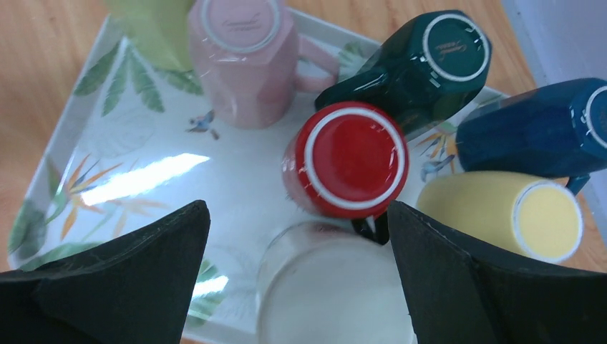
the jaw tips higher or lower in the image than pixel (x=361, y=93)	Lower
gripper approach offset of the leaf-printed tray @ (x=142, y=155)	104 millimetres
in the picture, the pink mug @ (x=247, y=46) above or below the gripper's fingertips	Above
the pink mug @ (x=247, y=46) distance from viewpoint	181 millimetres
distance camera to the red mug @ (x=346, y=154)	210 millimetres
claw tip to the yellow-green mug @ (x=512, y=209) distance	160 millimetres
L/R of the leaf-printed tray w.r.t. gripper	Left
